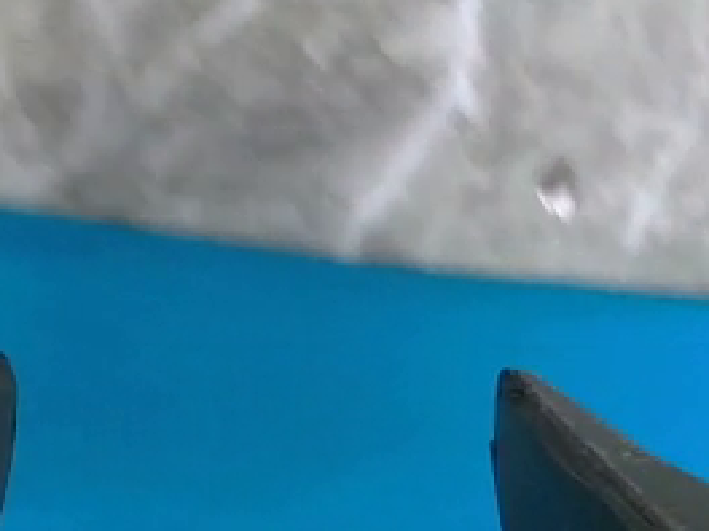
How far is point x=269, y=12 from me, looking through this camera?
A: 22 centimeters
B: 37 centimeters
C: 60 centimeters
A
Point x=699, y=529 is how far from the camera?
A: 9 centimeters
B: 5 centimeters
A
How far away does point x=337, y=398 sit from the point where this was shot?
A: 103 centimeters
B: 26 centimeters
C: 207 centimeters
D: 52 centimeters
B
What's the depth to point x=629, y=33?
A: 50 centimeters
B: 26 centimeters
B
